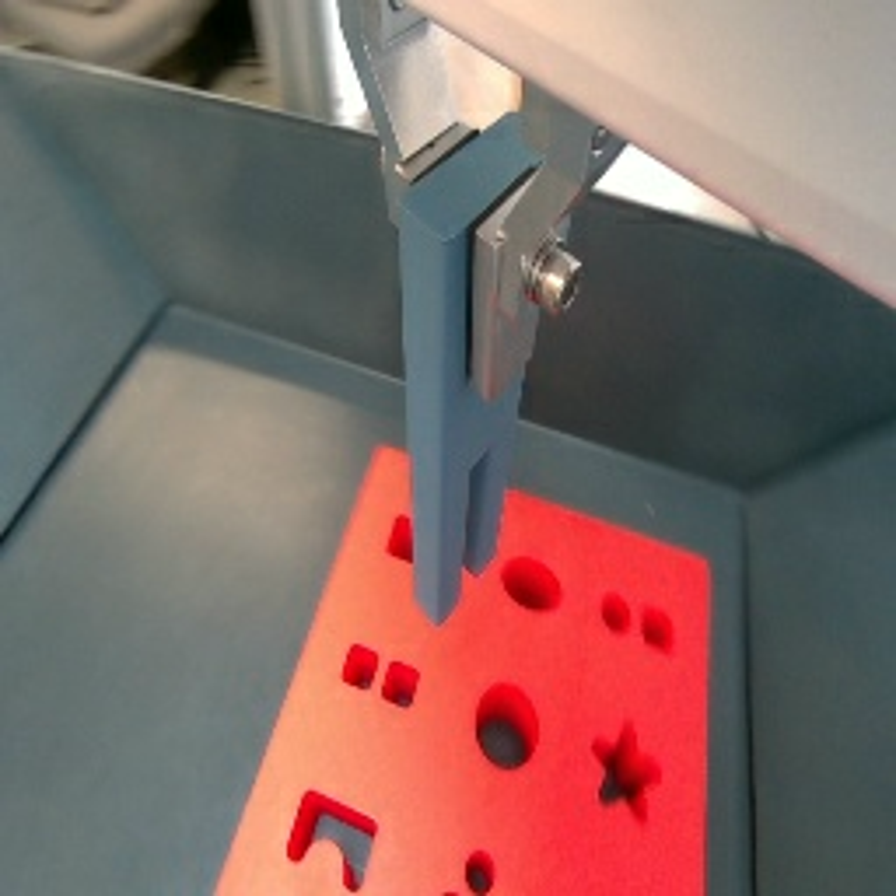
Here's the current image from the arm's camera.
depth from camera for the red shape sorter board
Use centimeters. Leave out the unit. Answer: 30
